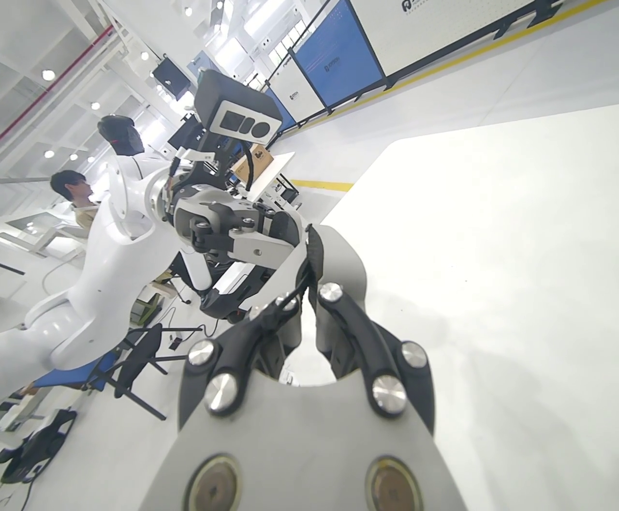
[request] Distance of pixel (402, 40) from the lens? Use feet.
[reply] Approx. 7.2 ft.
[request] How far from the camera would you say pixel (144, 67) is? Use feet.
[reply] Approx. 13.7 ft.
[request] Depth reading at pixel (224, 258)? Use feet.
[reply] Approx. 0.6 ft.
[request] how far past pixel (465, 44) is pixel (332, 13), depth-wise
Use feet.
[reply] Approx. 1.6 ft.
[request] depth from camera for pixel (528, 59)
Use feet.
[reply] Approx. 4.5 ft.
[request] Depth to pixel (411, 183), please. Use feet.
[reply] Approx. 1.5 ft.
